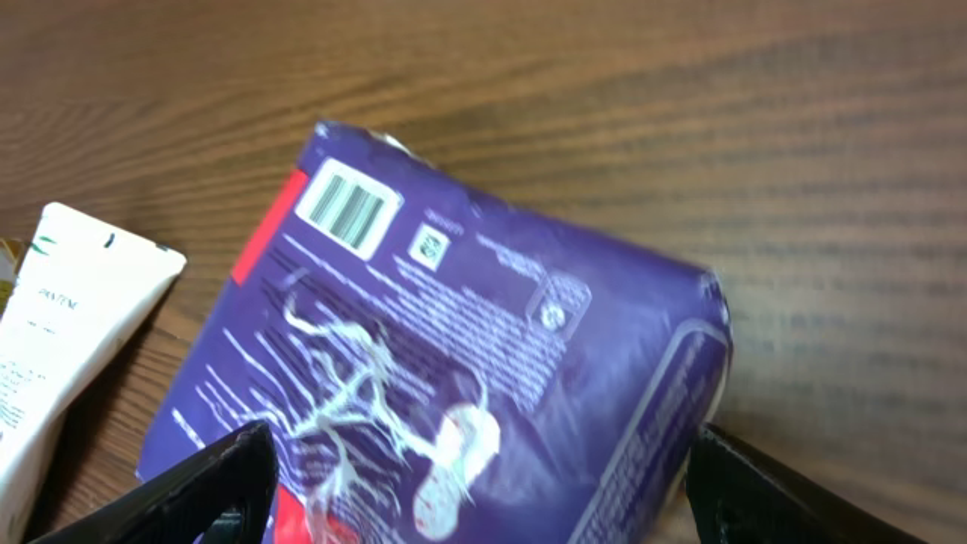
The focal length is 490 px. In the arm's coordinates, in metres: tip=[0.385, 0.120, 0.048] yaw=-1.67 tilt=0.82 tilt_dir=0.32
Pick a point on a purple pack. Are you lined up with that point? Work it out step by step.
Purple pack: pixel (472, 352)
Where the gripper would land if lowered vertically: (485, 448)
Error right in the image ≈ -0.004 m
Error up in the image ≈ 0.020 m
Image right, in the arm's axes = (cos(yaw), sin(yaw)) = (cos(-1.67), sin(-1.67)) = (-0.099, -0.995)
Image up, in the arm's axes = (-sin(yaw), cos(yaw)) = (0.995, -0.099)
Move = error right × image right + error up × image up = -0.004 × (-0.099, -0.995) + 0.020 × (0.995, -0.099) = (0.020, 0.002) m
Goal = tip + move = (0.385, 0.120) + (0.020, 0.002) = (0.405, 0.122) m
Distance to move = √(0.020² + 0.002²) = 0.02010 m
Lined up (within 0.02 m)? 0.02010 ≥ 0.02, so no
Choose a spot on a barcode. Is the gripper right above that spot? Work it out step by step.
Barcode: pixel (348, 206)
Where the gripper would land if lowered vertically: (485, 448)
Error right in the image ≈ -0.041 m
Error up in the image ≈ 0.060 m
Image right, in the arm's axes = (cos(yaw), sin(yaw)) = (cos(-1.67), sin(-1.67)) = (-0.099, -0.995)
Image up, in the arm's axes = (-sin(yaw), cos(yaw)) = (0.995, -0.099)
Move = error right × image right + error up × image up = -0.041 × (-0.099, -0.995) + 0.060 × (0.995, -0.099) = (0.064, 0.035) m
Goal = tip + move = (0.385, 0.120) + (0.064, 0.035) = (0.449, 0.155) m
Distance to move = √(0.064² + 0.035²) = 0.073 m
Lined up (within 0.02 m)? 0.073 ≥ 0.02, so no
